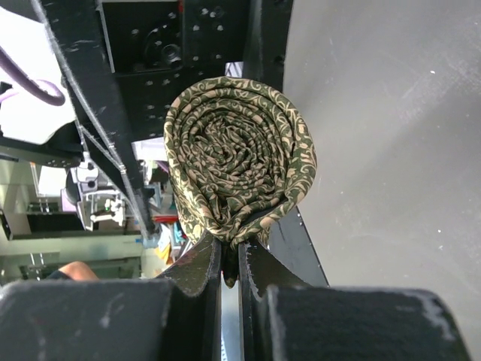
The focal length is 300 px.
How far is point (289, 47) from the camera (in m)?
0.552
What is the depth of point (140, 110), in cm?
18.3
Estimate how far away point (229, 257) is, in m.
0.095
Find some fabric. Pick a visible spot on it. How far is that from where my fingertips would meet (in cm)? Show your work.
Where the fingertips would meet: at (233, 223), depth: about 14.9 cm
Fabric: at (239, 146), depth: about 13.8 cm
Ahead = object depth - fingertip depth = 13.8 - 14.9 = -1.1 cm
Right of the fingertips: about 0.3 cm
Down from the fingertips: about -3.7 cm
Straight-line distance = sqrt(ahead^2 + right^2 + down^2) = sqrt((-1.1)^2 + 0.3^2 + (-3.7)^2) = 3.9 cm
